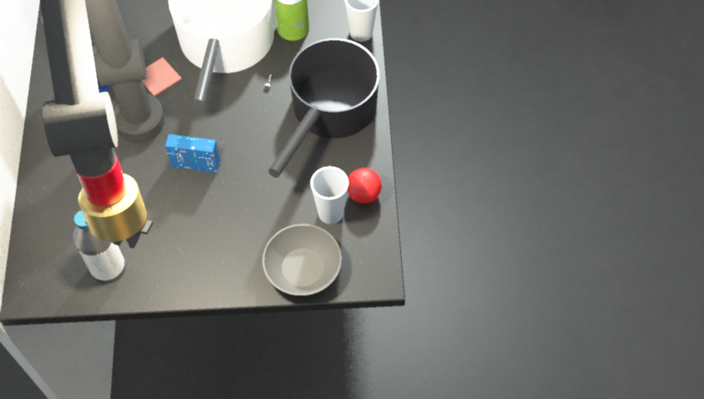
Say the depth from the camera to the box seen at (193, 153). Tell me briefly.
1.86 m, roughly.

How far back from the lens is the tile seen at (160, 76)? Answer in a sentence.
The camera is 2.01 m from the tile seen at (160, 76).

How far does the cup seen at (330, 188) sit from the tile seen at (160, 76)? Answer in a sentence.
It comes to 0.45 m.

